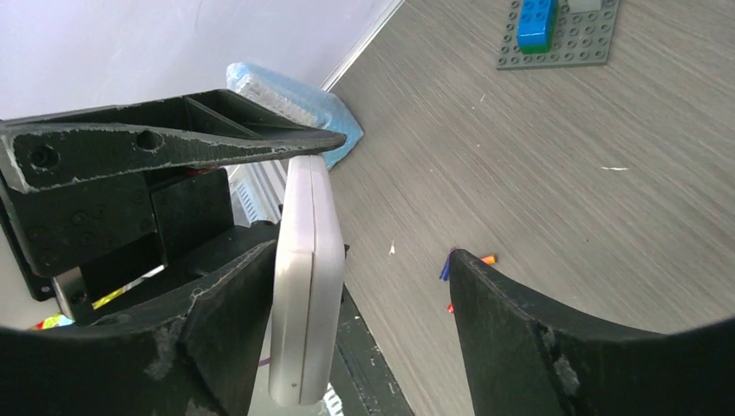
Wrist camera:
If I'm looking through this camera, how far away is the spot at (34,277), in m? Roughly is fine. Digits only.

0.15

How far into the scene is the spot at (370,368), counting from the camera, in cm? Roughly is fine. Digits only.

53

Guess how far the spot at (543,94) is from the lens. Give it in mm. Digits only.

463

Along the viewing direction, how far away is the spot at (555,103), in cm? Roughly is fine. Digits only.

45

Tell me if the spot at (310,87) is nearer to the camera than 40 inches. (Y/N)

Y

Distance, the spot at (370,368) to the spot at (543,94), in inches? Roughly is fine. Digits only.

17

